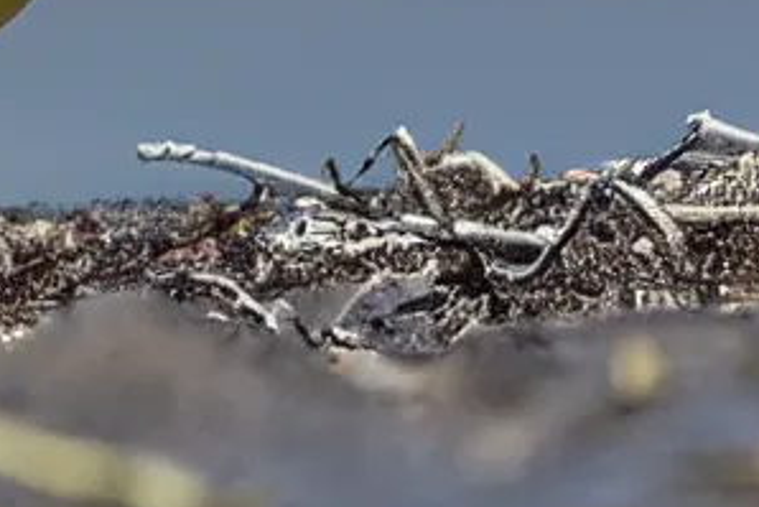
viewer distance to the white twig at (240, 169) = 65.8 cm.
viewer distance to the point at (500, 245) = 63.6 cm.
viewer distance to the point at (197, 350) = 53.5 cm.
